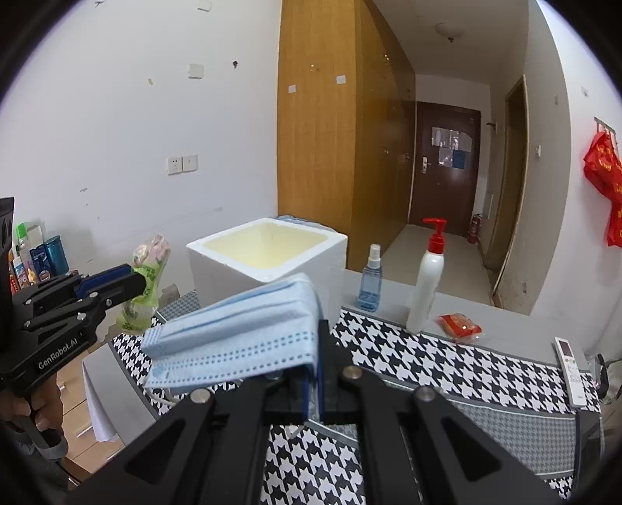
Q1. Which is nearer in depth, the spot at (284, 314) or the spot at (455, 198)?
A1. spot at (284, 314)

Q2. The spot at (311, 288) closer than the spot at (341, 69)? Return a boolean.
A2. True

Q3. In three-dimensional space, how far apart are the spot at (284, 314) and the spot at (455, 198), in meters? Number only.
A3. 3.86

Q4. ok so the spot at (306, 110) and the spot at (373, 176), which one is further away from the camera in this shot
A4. spot at (373, 176)

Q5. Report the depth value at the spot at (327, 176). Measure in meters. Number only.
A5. 1.45

